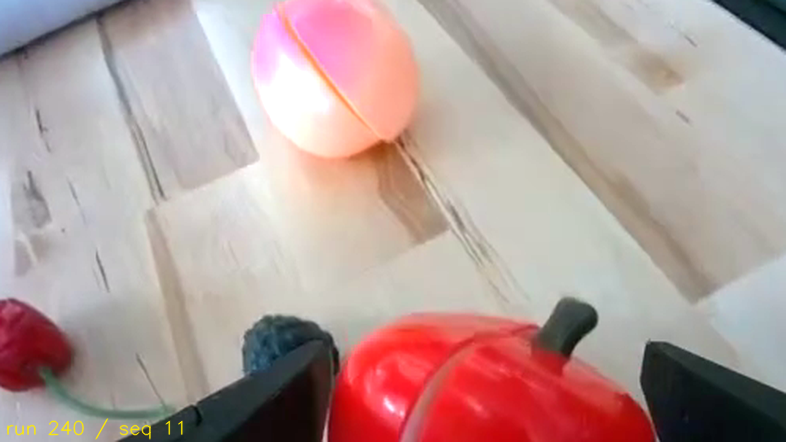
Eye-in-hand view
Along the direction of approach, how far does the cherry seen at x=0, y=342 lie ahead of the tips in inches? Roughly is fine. Approximately 1 inch.
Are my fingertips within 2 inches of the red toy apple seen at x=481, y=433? yes
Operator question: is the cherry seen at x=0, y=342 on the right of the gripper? no
